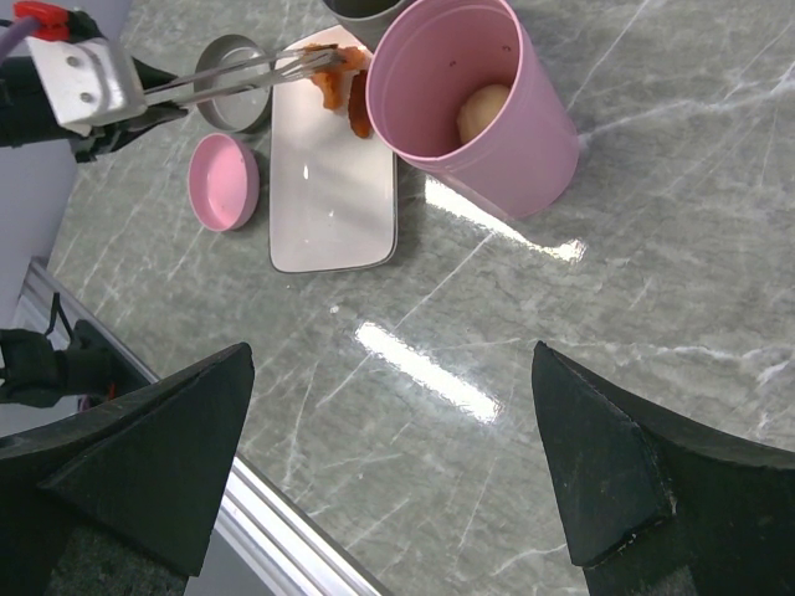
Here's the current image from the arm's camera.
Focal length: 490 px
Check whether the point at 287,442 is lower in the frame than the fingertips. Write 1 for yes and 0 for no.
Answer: 1
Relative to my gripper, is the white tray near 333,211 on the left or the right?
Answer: left
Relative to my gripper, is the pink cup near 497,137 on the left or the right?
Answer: right
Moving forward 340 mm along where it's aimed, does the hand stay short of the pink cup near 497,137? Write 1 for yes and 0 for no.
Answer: 0
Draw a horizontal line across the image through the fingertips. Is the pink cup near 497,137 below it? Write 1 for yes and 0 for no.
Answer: 0
